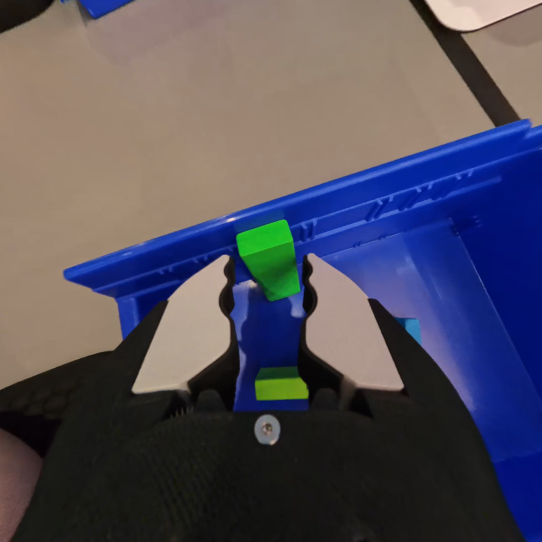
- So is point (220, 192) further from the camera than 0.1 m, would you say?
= Yep
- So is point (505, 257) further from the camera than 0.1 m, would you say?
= Yep
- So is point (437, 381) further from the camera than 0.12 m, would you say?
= Nope
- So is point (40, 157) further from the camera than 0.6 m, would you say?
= Nope
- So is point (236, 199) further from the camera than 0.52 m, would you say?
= Nope
